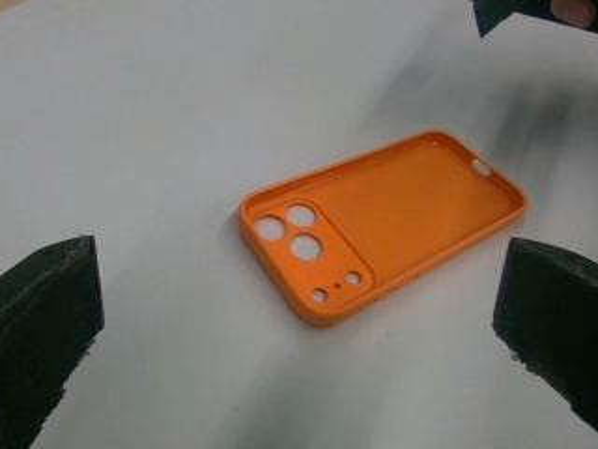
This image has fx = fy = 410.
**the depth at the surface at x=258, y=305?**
179 mm

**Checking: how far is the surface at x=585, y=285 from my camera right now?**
74 mm

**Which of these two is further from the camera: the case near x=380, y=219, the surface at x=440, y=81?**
the surface at x=440, y=81

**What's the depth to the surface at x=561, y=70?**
361 mm

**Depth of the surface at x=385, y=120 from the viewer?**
282 mm

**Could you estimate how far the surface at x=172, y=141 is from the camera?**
239 mm

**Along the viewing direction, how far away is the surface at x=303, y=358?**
168 mm

